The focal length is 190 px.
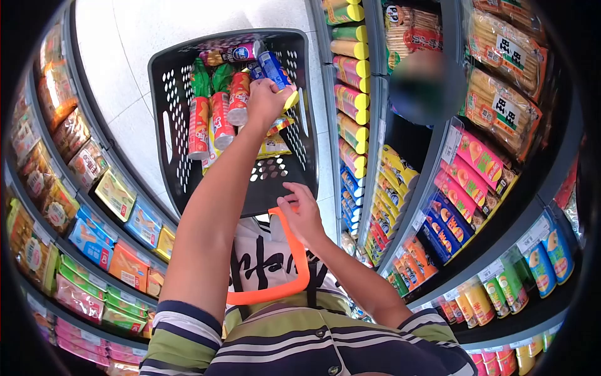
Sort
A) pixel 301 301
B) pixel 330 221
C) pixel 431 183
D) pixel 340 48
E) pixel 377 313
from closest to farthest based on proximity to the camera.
pixel 377 313 < pixel 301 301 < pixel 431 183 < pixel 340 48 < pixel 330 221

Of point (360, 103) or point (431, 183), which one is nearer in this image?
point (431, 183)

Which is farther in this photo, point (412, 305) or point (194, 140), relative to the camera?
point (412, 305)

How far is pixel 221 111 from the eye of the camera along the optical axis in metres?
0.530

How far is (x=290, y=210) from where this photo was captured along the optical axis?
0.408 meters

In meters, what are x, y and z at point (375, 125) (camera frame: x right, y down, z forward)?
(0.289, -0.243, 0.667)

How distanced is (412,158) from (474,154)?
1050 millimetres

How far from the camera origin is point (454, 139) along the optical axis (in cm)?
33.6

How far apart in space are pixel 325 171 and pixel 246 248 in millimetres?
945

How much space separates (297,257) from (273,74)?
18.71 inches

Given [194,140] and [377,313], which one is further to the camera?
[194,140]

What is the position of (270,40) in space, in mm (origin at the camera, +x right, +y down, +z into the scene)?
(-123, -611, 614)

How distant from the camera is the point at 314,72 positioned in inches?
34.41

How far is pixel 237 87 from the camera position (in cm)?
52.5

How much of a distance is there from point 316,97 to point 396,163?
22.80 inches

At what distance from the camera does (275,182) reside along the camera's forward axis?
0.576m

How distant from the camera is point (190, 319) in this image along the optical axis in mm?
136

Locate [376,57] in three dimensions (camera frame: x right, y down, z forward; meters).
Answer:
(0.247, -0.426, 0.479)

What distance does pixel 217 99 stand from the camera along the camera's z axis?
55.4 centimetres

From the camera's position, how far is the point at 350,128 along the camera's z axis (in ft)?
2.720

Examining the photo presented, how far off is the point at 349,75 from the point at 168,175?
0.737 meters

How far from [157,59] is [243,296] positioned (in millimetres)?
596

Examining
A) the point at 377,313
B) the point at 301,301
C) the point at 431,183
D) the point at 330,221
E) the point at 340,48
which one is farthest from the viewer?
the point at 330,221
